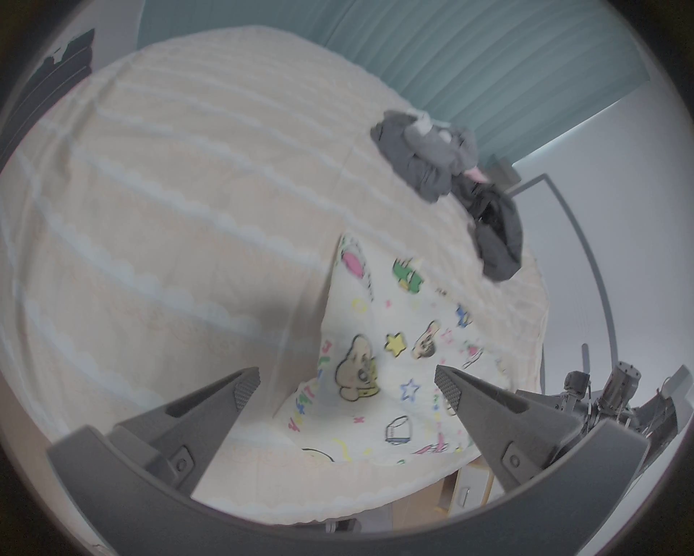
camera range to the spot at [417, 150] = 30.3 centimeters
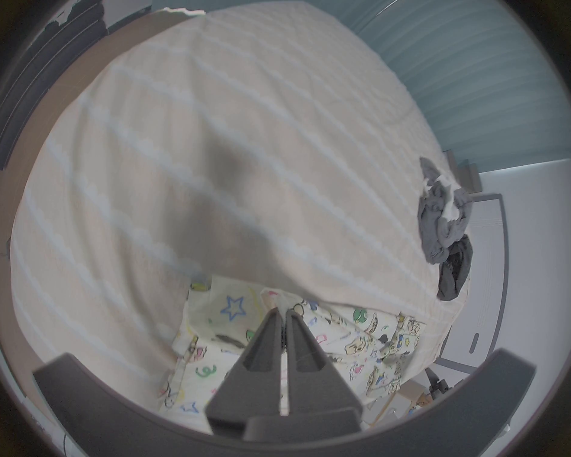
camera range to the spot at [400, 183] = 33.1 centimeters
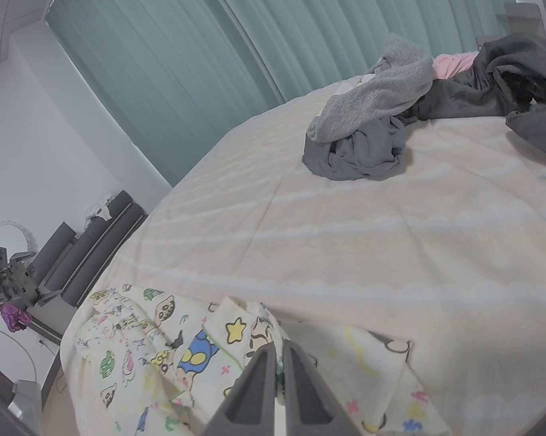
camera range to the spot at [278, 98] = 134.4 centimeters
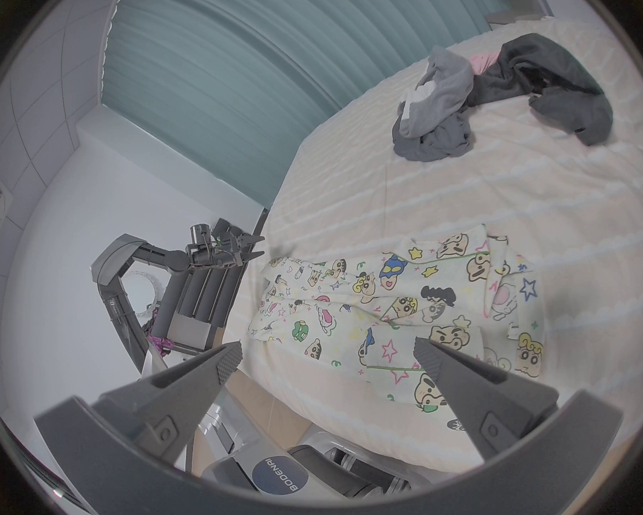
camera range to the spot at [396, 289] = 24.8 centimeters
